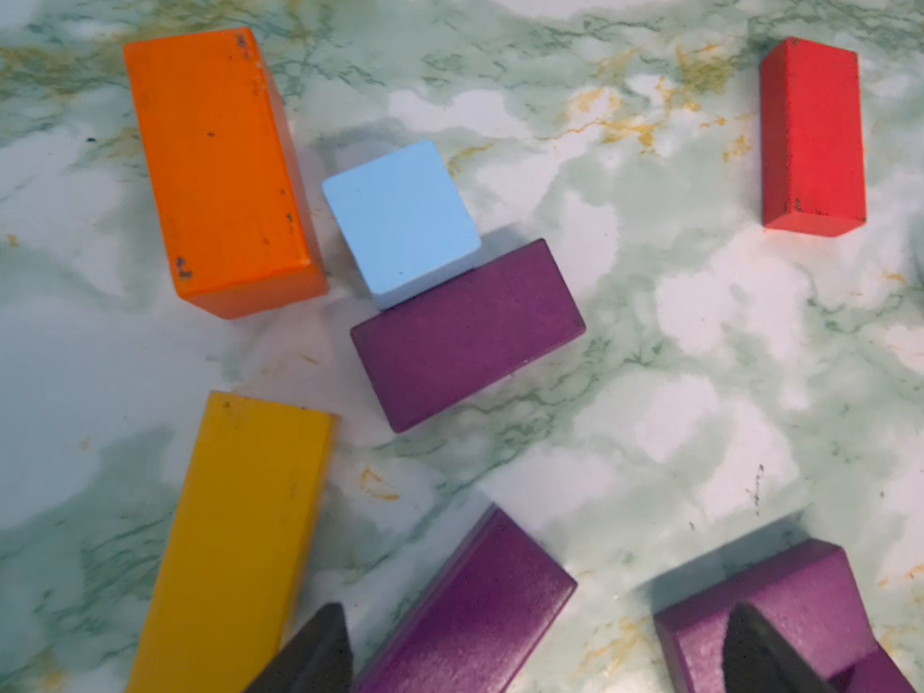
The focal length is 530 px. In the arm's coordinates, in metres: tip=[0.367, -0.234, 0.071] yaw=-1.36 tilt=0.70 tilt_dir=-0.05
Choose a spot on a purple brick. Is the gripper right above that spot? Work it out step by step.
Purple brick: at (456, 657)
Spot straight below the gripper: (489, 574)
Offset right in the picture ≈ -0.008 m
Offset up in the picture ≈ -0.019 m
Picture right, in the arm's axes = (cos(yaw), sin(yaw)) = (cos(-1.36), sin(-1.36)) = (0.209, -0.978)
Picture up, in the arm's axes = (-sin(yaw), cos(yaw)) = (0.978, 0.209)
Move = offset right * picture right + offset up * picture up = -0.008 * (0.209, -0.978) + (-0.019) * (0.978, 0.209) = (-0.020, 0.004) m
Goal = tip + move = (0.367, -0.234) + (-0.020, 0.004) = (0.347, -0.230) m
Distance to move = sqrt((-0.020)^2 + 0.004^2) = 0.02040 m
Lined up (within 0.02 m)? 0.02040 >= 0.02, so no
